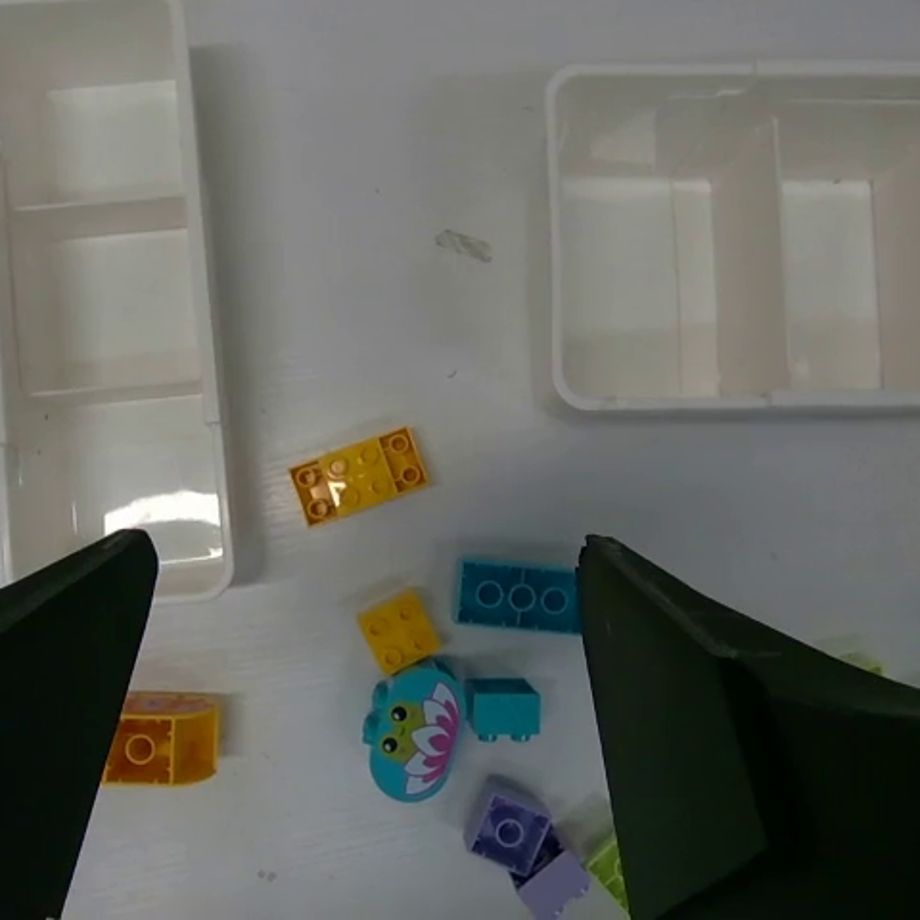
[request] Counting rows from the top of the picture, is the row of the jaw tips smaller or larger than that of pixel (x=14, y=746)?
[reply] smaller
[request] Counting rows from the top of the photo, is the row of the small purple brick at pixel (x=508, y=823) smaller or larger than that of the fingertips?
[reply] larger
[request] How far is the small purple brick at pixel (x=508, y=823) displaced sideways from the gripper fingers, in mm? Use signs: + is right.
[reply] 67
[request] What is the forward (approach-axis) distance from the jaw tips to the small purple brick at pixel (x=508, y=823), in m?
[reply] 0.015
